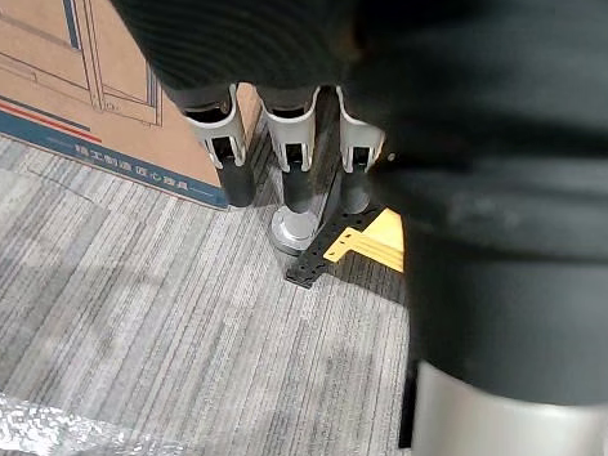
distance camera the cardboard box @ column 13, row 50
(A) 30.4 inches
(B) 17.7 inches
(B) 17.7 inches
20 inches — is pixel column 385, row 363 closer than that to the camera?
(A) Yes
(B) No
(B) No
Give me the depth of pixel column 168, row 199.
(A) 25.6 inches
(B) 52.4 inches
(A) 25.6 inches
Depth check: is pixel column 147, row 236 in front of pixel column 26, row 45 from the camera's point of view?
(A) Yes
(B) No
(B) No
How far away does pixel column 255, row 277 sit from the point where this was shot?
(A) 25.0 inches
(B) 48.1 inches
(A) 25.0 inches
